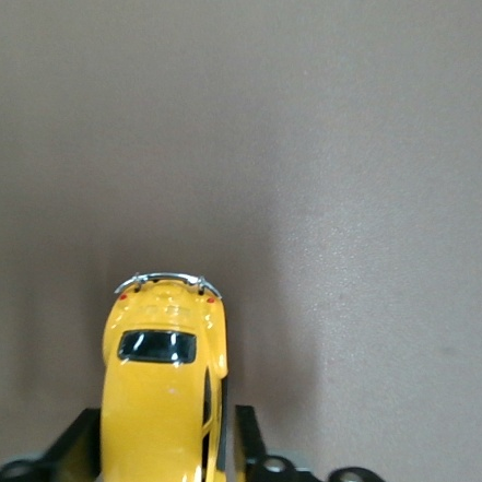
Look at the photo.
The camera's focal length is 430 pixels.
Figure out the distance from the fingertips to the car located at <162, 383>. 1.9in
